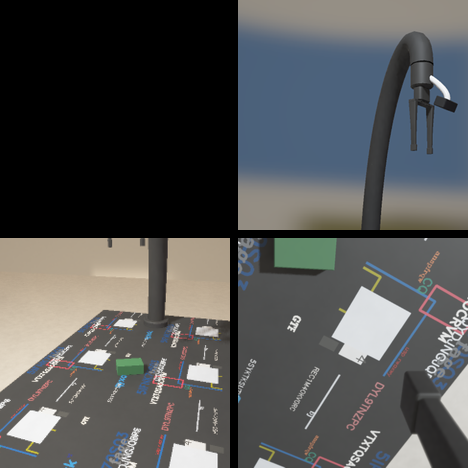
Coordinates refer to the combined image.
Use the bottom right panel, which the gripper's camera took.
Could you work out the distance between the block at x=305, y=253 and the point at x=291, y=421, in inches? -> 9.1 in
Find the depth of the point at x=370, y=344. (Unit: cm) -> 42.5 cm
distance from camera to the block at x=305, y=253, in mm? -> 345 mm
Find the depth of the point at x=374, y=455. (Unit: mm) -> 499 mm
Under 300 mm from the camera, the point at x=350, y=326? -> nope
